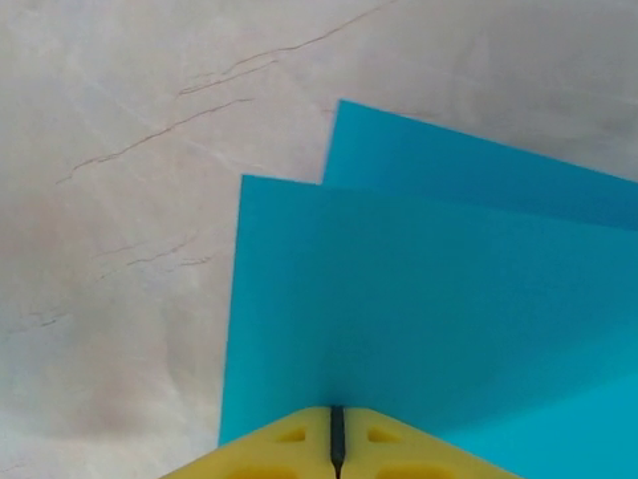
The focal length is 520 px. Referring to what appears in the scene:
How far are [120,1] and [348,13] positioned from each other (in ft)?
0.202

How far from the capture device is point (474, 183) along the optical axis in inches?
4.38

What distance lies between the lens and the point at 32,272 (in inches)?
7.06

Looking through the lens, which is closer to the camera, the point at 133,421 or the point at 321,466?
the point at 321,466

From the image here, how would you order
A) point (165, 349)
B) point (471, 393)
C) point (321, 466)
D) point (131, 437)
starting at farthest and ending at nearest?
point (131, 437)
point (165, 349)
point (471, 393)
point (321, 466)

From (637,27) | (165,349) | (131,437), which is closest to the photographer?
(637,27)

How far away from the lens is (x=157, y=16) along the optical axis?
0.130 meters

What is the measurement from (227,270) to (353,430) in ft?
0.249

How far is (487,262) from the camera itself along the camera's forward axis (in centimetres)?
11.0

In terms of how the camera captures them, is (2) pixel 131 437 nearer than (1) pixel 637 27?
No

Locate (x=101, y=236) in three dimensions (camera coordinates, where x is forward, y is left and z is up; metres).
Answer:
(0.161, 0.067, 0.001)

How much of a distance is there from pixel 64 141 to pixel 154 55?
0.043 metres

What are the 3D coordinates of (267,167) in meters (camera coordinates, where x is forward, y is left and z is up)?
(0.131, 0.013, 0.018)

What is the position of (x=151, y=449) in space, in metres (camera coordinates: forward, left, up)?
(0.185, 0.059, -0.074)

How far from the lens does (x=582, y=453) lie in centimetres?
11.4

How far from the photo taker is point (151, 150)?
5.65 inches

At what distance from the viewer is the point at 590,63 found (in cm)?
9.7

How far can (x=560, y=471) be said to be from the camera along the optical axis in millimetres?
117

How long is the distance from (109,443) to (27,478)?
0.062 meters

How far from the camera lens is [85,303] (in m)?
0.174

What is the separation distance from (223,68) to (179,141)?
2.4cm

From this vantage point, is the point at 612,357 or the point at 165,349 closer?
the point at 612,357

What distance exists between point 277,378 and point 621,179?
0.079m
